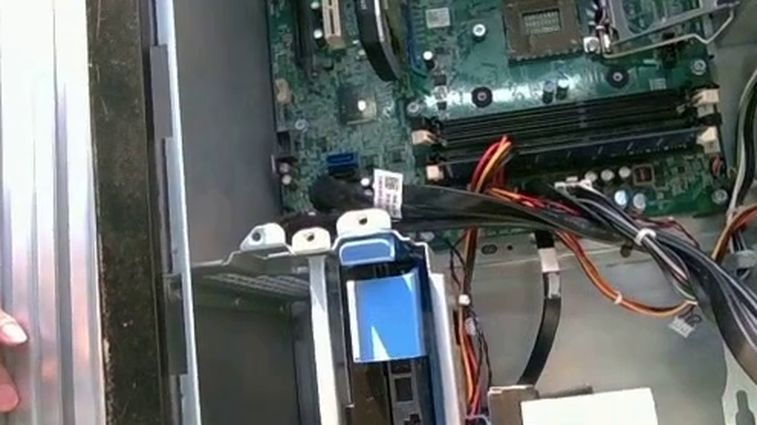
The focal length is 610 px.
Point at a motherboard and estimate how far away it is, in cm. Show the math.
Location: (433, 34)
Edges: (272, 63), (710, 63)
Apparent span = 710 - 272 = 438 px
Actual span ≈ 24.6 cm
Depth = focal length * actual span / apparent span = 610 * 24.6 / 438 = 34.3 cm
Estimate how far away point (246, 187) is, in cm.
29.7
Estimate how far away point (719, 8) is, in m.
0.305
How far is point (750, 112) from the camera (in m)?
0.318
